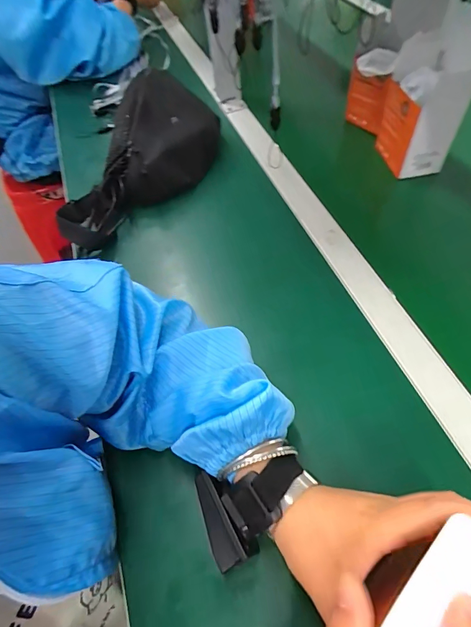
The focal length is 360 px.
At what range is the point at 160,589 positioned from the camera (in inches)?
11.22

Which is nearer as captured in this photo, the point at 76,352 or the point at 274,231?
the point at 76,352

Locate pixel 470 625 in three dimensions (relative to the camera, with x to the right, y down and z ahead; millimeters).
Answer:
(105, 140, 163)

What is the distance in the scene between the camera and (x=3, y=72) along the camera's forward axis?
77.6 centimetres

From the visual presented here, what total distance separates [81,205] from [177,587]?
1.442ft

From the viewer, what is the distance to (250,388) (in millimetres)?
269

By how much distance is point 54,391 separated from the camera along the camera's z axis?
243 millimetres

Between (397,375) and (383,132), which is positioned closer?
(397,375)

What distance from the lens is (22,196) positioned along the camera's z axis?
1103 mm

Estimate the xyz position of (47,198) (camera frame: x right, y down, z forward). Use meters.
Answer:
(-0.564, -0.346, 1.091)

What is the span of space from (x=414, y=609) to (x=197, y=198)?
491 millimetres

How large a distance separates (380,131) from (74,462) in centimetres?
57.5

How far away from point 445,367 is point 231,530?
249mm

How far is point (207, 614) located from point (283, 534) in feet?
0.369

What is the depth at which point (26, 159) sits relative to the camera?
932 mm

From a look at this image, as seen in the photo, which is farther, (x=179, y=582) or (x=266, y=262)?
(x=266, y=262)

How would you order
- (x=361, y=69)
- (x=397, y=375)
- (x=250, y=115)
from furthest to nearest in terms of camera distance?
1. (x=250, y=115)
2. (x=361, y=69)
3. (x=397, y=375)

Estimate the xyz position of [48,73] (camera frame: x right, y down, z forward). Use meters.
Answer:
(-0.399, -0.512, 0.776)

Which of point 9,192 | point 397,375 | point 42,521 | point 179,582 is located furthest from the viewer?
point 9,192

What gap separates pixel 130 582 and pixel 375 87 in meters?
0.669

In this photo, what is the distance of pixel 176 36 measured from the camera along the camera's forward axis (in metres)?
1.006

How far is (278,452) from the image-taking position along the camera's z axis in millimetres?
266

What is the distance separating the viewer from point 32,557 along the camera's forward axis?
20.7 cm
